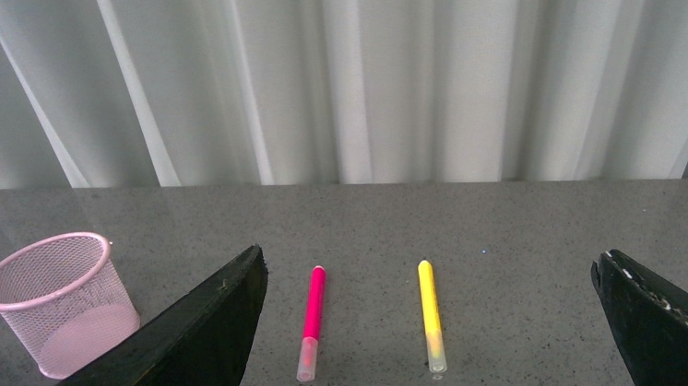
If the arms must not cross, with one working from the image's left and the other from its right, which object goes to the left arm, the cup seen at (51,244) or the pink pen seen at (314,312)?
Answer:
the cup
Reading the image from right to left, which do you come to first, the pink pen seen at (314,312) or the cup seen at (51,244)?
Answer:
the pink pen
